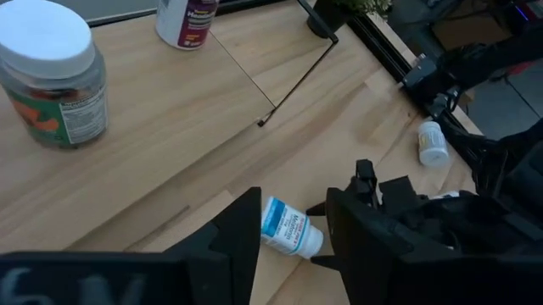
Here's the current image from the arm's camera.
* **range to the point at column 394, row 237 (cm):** 6.7
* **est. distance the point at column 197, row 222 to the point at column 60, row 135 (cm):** 16.0
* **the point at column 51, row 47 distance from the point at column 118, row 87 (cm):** 13.3
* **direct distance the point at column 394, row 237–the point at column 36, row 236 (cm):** 26.6
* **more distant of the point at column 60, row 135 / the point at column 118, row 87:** point at column 118, row 87
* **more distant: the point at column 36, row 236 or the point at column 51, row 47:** point at column 36, row 236
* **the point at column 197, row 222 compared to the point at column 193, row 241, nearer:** point at column 193, row 241
